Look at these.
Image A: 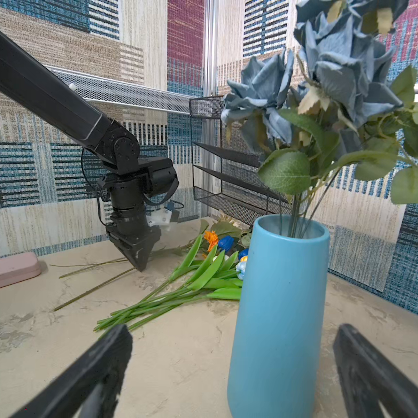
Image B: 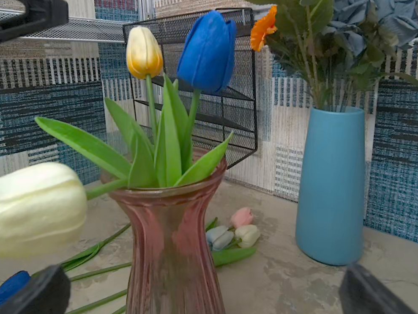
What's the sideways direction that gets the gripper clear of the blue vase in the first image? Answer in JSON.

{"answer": "left"}

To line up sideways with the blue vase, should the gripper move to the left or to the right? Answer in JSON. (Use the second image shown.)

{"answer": "right"}

